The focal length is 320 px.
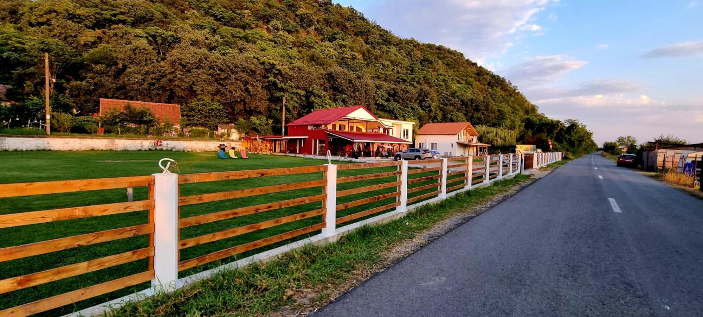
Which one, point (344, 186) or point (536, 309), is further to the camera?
point (344, 186)

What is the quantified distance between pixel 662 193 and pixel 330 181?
42.8 feet

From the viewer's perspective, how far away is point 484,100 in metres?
79.7

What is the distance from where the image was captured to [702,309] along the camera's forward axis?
2.94m

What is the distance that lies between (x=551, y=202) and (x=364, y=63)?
233 ft

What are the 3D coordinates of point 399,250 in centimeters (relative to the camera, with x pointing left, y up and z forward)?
(-69, -131, 458)

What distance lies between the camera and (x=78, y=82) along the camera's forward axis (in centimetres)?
4122

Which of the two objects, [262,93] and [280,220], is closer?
[280,220]

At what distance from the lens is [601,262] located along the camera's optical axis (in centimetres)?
415

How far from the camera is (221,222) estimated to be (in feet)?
19.3

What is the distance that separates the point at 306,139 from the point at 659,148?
32.3 metres

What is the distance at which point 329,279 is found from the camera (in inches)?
138

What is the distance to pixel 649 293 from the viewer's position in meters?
3.25

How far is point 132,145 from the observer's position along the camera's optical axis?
2973cm

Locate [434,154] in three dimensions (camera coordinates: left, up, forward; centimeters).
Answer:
(-915, 46, 3547)

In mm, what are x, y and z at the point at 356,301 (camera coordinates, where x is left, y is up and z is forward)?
(-44, -1336, 3010)

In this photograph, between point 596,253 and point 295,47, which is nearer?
point 596,253

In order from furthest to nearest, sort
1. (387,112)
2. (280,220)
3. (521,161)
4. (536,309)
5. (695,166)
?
(387,112) → (521,161) → (695,166) → (280,220) → (536,309)

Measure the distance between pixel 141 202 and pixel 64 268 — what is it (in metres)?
0.63

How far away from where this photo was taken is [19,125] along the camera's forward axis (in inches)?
1193

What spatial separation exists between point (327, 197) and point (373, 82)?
208 ft

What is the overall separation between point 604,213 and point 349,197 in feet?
20.0

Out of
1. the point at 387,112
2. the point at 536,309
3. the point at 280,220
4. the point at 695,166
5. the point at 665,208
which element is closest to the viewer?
the point at 536,309
